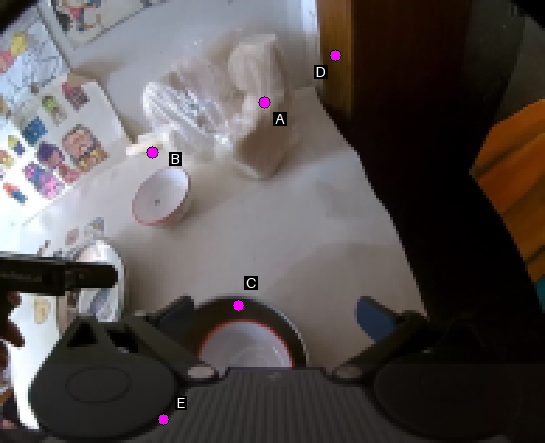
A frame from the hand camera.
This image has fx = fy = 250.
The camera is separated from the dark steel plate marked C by 20.6 cm.
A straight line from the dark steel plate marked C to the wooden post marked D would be 34.0 cm long.
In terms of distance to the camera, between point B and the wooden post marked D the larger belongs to point B.
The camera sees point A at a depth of 26.6 cm.
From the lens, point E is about 3.5 cm away.
